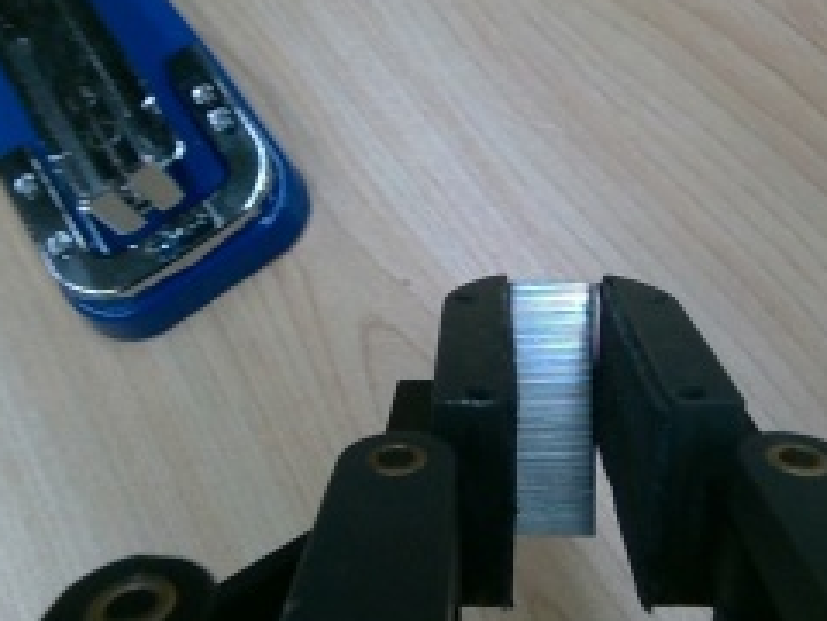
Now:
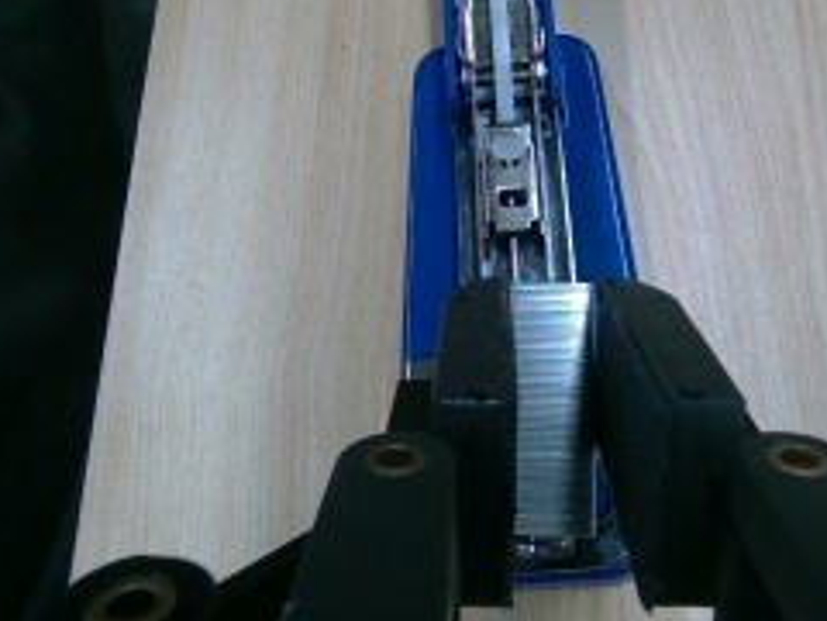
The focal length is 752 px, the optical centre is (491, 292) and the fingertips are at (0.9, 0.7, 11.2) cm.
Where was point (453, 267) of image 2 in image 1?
[7, 71]
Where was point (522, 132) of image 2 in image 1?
out of view
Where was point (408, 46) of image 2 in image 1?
out of view
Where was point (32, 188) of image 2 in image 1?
out of view
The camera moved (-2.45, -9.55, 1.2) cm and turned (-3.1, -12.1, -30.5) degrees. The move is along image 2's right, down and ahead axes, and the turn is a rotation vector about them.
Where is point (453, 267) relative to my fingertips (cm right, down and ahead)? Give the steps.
Same point in image 1: (7, 71)
Lens distortion: small
With the camera's turn undone = (7, 71) rotated by (3.1, 12.1, 30.5) degrees = (363, -115)
Disparity in y = -115 - 267 = -382 px
Pixels from centre = -115 - 292 = -407 px
Depth = (focal length * move down - pixels from centre * move ahead) / disparity = (752 * (-9.55) - (-407) * 1.2) / (-382) = (-7181.6 - (-488.4)) / (-382) = -6693.2 / (-382) = 17.5 cm
Right of the camera = (x - centre x) * depth / focal length = (453 - 491) * 17.5 / 752 = -0.9 cm
Down from the camera = (y - centre y) * depth / focal length = (267 - 292) * 17.5 / 752 = -0.6 cm
Offset = (right, down, depth) - fingertips = (-0.9, -0.6, 17.5) - (0.9, 0.7, 11.2) = (-1.8, -1.3, 6.3) cm
Between the fingers? no
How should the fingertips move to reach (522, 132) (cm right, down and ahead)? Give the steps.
Same point in image 1: out of view, so can't triangulate
Depth ≈ 16.3 cm
Right of the camera = (x - centre x) * depth / focal length = (522 - 491) * 16.3 / 752 = 0.7 cm
Down from the camera = (y - centre y) * depth / focal length = (132 - 292) * 16.3 / 752 = -3.5 cm
Offset = (right, down, depth) - fingertips = (0.7, -3.5, 16.3) - (0.9, 0.7, 11.2) = (-0.2, -4.2, 5.1) cm
Between the fingers? no
